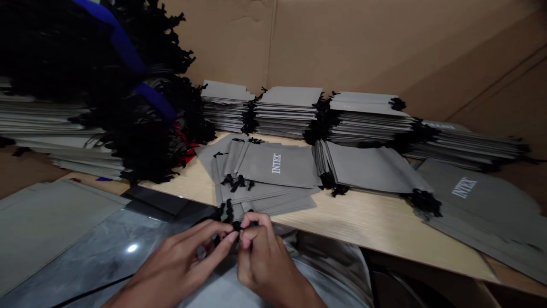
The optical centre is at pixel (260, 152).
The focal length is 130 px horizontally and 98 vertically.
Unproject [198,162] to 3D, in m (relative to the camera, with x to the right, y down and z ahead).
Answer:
(-0.167, 0.037, 0.360)

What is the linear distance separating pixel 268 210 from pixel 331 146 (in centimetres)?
27.7

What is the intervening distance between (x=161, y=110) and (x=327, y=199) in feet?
1.373

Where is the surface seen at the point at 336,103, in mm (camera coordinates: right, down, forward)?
(243, -209, 434)

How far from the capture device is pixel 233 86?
1.854 ft

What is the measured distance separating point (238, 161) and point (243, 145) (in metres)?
0.086

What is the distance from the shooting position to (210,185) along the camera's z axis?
300 millimetres

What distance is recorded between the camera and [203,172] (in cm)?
33.1

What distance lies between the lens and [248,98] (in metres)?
0.580

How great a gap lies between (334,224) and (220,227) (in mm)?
200

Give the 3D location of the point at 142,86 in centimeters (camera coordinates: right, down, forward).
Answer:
(-20.5, -15.1, 23.2)

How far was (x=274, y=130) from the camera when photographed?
0.457 m

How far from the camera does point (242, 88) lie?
0.576 m

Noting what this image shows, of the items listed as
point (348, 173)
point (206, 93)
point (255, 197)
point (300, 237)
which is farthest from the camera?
point (206, 93)

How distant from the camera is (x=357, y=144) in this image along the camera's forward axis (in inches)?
17.17

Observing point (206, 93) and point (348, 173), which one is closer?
point (348, 173)

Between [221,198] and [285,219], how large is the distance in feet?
0.426

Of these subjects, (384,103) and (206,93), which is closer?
(384,103)

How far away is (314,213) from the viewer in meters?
0.258

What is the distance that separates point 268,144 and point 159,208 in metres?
0.787

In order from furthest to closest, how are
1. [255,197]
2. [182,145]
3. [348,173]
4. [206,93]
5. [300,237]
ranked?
1. [206,93]
2. [300,237]
3. [182,145]
4. [348,173]
5. [255,197]

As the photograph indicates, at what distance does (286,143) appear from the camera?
44.8 cm

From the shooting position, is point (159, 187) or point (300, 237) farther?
point (300, 237)
